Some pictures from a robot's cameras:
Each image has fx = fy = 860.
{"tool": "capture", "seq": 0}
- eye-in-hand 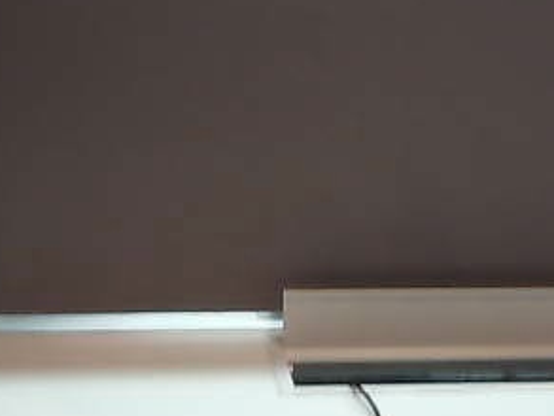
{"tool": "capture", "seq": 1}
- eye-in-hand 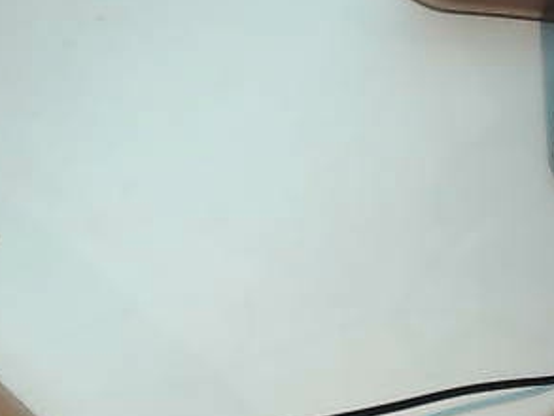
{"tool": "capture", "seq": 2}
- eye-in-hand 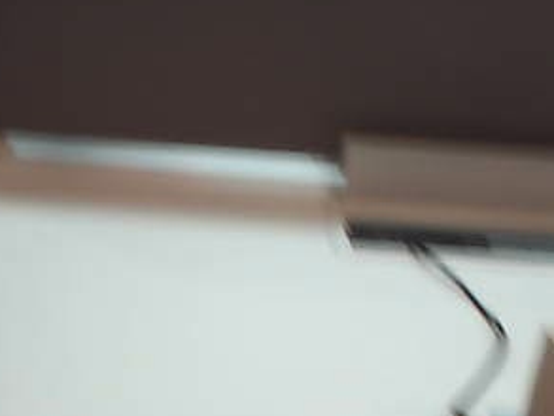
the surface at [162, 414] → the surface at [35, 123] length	16.5 in
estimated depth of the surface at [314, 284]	25.0 in
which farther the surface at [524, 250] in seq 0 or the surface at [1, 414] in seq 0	the surface at [524, 250] in seq 0
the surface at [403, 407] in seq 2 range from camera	19.8 in
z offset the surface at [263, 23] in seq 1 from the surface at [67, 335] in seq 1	3.0 in
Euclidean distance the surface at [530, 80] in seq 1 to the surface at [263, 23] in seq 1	5.3 in
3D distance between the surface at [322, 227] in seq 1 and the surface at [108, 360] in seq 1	4.5 in
